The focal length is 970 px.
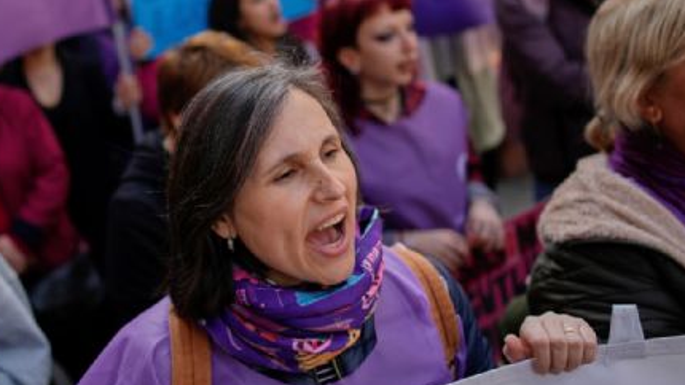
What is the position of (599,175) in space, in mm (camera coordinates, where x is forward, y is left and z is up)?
(2250, -579, 37)

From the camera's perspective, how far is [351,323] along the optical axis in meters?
1.64

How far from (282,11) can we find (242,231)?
10.4ft

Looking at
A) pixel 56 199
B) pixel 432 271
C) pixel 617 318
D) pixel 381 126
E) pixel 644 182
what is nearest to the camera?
pixel 617 318

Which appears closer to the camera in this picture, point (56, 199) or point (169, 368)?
point (169, 368)

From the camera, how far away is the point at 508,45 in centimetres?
408

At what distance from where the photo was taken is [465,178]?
134 inches

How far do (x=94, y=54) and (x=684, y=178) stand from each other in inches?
121

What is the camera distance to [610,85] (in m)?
2.33

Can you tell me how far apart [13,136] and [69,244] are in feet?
1.63

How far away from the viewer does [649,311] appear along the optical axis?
6.67ft

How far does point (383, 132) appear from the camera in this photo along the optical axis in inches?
127

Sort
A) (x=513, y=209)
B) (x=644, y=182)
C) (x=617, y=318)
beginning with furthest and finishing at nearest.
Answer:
(x=513, y=209) → (x=644, y=182) → (x=617, y=318)

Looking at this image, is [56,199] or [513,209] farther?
[513,209]

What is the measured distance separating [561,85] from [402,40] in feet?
2.84

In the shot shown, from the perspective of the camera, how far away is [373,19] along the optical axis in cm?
335

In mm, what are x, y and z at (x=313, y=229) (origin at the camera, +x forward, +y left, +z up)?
(1624, 49, -62)

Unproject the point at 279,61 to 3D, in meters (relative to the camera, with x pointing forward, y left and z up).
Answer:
(1.85, 0.12, 0.25)

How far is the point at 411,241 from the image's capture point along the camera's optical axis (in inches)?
122

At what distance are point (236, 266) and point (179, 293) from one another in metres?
0.11

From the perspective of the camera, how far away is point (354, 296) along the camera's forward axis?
163 cm

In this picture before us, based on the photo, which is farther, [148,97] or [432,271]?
[148,97]

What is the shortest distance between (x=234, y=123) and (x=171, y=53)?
1.46 metres
